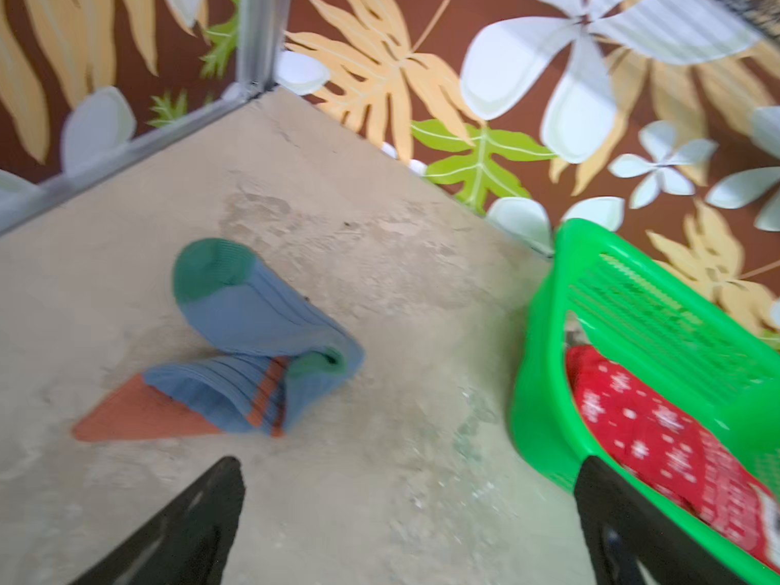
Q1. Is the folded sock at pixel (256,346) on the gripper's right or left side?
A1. Left.

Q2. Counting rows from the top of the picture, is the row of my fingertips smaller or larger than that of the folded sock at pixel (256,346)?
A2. Larger.

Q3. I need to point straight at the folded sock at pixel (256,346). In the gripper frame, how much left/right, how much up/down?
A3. Left: 0.103 m and down: 0.048 m.

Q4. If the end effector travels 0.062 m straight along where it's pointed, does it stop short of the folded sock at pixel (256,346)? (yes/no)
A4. Yes.

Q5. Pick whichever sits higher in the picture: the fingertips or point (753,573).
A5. The fingertips.

